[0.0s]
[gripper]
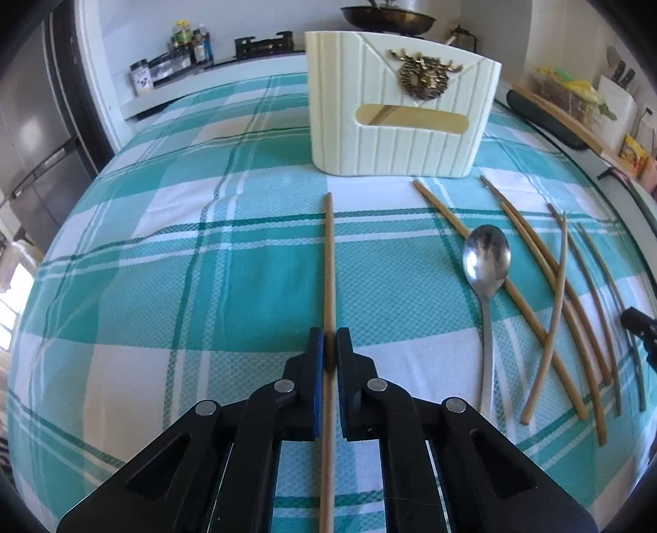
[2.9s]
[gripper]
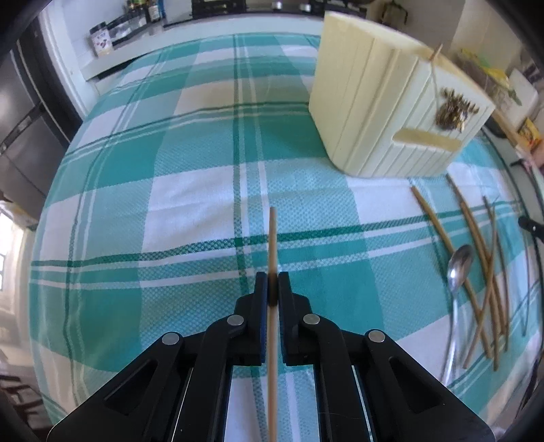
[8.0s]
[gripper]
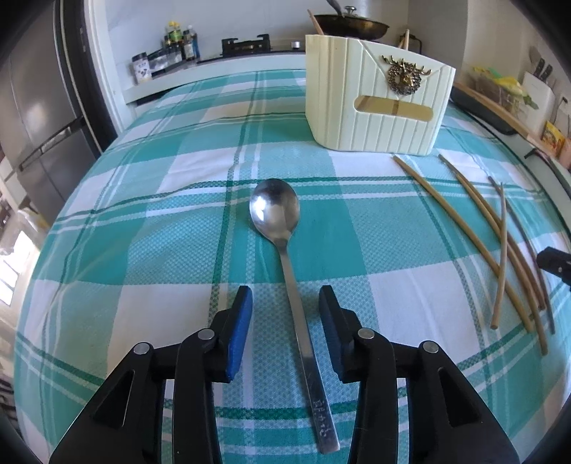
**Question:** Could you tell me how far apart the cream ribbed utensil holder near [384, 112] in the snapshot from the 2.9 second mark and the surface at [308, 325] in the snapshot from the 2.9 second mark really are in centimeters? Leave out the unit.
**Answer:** 13.5

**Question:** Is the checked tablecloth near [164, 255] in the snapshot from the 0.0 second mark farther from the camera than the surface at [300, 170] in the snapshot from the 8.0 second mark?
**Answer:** No.

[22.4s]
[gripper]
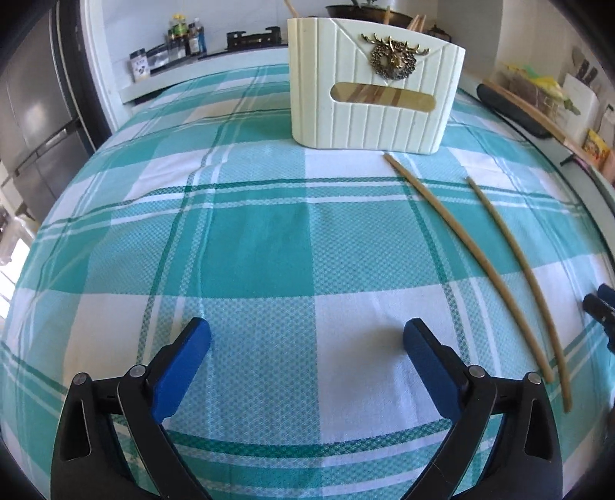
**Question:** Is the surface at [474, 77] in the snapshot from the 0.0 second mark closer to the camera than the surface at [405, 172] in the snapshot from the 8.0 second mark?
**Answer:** Yes.

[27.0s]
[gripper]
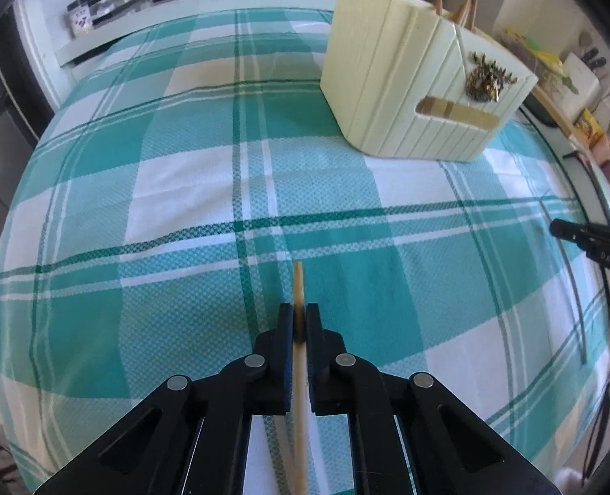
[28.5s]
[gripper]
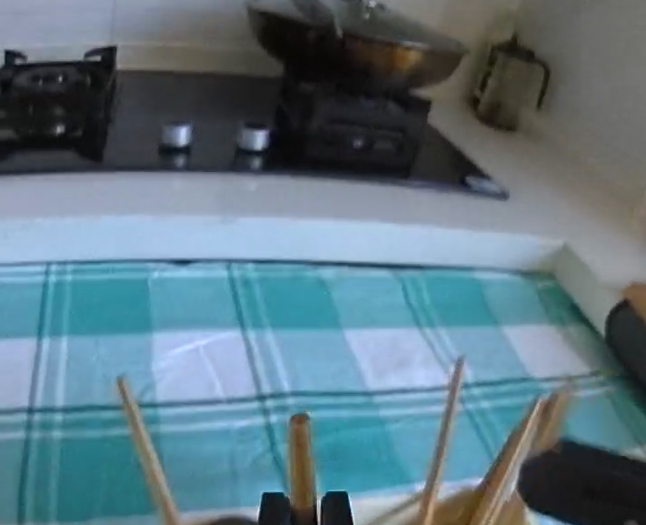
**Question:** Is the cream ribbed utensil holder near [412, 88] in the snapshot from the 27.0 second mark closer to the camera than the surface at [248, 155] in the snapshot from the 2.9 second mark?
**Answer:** Yes.

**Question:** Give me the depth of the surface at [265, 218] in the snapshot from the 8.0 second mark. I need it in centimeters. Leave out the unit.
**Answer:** 14.5

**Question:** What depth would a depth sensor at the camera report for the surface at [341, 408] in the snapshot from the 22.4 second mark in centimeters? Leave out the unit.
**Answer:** 8.9

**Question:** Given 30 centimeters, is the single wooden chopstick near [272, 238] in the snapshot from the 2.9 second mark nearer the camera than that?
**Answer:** Yes.

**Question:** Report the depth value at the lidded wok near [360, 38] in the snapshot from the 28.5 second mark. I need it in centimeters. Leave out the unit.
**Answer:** 63.1

